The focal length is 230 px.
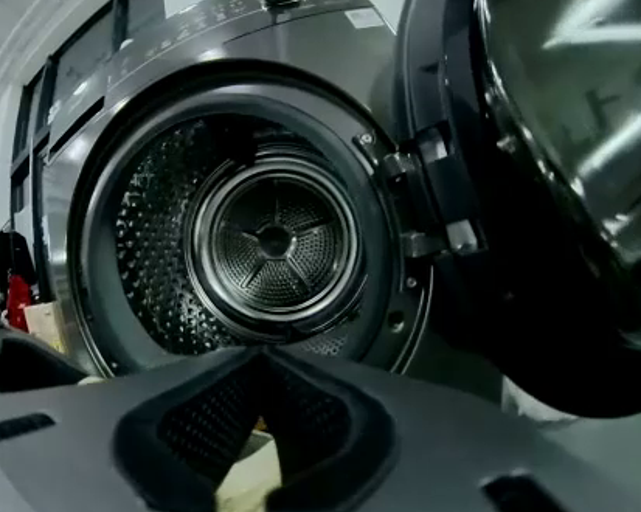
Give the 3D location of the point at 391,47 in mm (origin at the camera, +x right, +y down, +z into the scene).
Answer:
(90, -218, 200)

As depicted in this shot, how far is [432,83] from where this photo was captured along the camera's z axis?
142 mm

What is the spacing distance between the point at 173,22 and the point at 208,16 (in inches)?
2.45

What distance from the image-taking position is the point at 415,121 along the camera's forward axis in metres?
0.159

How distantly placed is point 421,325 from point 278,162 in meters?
0.591

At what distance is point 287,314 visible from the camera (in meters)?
0.699

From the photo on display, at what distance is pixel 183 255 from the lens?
0.636 meters

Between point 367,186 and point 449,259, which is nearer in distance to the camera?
point 449,259

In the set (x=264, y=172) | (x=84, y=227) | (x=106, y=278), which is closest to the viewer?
(x=84, y=227)

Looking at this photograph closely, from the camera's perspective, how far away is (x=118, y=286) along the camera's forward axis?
285mm

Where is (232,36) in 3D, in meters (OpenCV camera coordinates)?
(-0.088, -0.255, 0.189)

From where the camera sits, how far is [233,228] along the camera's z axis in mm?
698

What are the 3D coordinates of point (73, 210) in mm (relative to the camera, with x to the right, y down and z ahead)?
(-350, -58, 215)

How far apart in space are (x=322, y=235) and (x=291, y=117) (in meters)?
0.488

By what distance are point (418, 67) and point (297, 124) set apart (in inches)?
4.93

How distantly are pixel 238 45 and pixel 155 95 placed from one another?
0.124 meters

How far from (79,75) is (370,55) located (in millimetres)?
3763

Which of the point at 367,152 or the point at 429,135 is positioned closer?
the point at 429,135

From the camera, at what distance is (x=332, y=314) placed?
67.1cm

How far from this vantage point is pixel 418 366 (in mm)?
226

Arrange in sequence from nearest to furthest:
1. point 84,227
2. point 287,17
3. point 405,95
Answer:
point 405,95
point 287,17
point 84,227

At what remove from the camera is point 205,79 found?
0.680 feet

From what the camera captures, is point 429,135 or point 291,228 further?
point 291,228
